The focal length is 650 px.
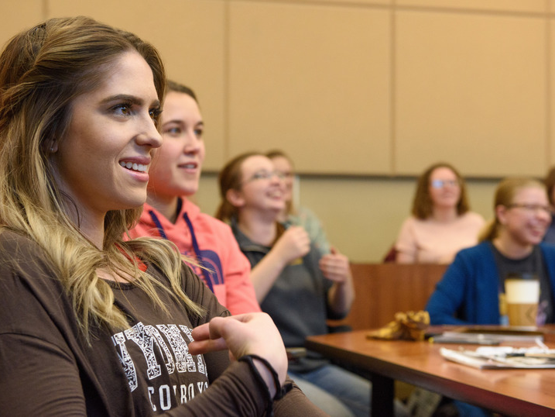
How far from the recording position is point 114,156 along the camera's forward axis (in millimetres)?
1013

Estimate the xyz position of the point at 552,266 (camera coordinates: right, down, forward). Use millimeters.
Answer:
(1132, 238, 2669)

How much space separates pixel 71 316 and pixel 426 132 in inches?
159

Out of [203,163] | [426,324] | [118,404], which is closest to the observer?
[118,404]

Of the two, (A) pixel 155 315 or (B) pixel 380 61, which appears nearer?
(A) pixel 155 315

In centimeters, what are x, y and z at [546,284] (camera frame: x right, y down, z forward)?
(110, 31, 264)

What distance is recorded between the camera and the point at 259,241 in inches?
99.7

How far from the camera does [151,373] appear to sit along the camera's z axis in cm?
93

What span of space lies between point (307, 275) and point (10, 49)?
1644 millimetres

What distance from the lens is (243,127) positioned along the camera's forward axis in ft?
14.2

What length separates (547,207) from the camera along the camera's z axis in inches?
109

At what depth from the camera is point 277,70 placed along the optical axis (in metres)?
4.40

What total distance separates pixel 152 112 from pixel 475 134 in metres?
3.95

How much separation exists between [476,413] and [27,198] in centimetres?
174

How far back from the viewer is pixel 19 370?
77 centimetres

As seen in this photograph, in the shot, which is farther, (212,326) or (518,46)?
(518,46)

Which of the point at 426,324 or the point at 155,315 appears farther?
the point at 426,324

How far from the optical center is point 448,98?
4.67m

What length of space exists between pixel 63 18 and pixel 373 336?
1363mm

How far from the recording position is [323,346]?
1.89 meters

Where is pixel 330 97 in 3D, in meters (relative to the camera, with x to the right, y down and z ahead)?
(0.37, -0.77, 4.49)

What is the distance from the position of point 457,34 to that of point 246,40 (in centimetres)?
156

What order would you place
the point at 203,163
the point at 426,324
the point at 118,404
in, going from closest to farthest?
the point at 118,404
the point at 426,324
the point at 203,163
